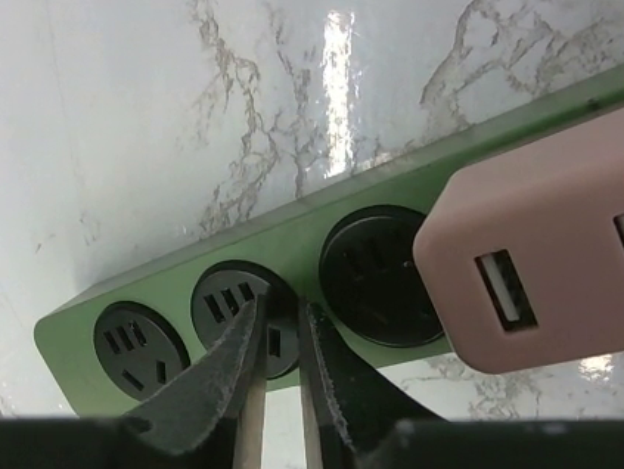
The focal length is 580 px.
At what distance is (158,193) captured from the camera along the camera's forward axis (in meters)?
0.195

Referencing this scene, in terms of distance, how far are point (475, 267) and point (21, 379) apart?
25.1 cm

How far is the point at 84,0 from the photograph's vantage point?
0.179 m

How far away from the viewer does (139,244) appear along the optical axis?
206 mm

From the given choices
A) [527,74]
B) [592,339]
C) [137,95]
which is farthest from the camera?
[137,95]

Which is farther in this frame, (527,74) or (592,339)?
(527,74)

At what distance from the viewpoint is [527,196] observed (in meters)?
0.077

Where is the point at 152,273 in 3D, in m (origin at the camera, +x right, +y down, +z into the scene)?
(-0.048, 0.012, 0.170)

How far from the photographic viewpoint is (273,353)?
0.160 metres

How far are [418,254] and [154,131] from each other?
0.127 meters

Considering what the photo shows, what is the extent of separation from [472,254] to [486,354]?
0.016m

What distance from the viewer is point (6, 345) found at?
26.0 centimetres

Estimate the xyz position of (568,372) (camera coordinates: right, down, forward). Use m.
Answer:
(0.071, 0.038, 0.162)

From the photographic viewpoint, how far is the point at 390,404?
0.082 meters

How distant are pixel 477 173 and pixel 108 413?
159 mm

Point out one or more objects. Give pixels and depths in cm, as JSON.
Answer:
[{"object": "pink USB plug block", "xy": [587, 254], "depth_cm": 7.5}, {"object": "green power strip", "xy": [266, 258], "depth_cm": 15.2}]

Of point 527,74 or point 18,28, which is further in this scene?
point 18,28

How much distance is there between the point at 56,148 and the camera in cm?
20.5
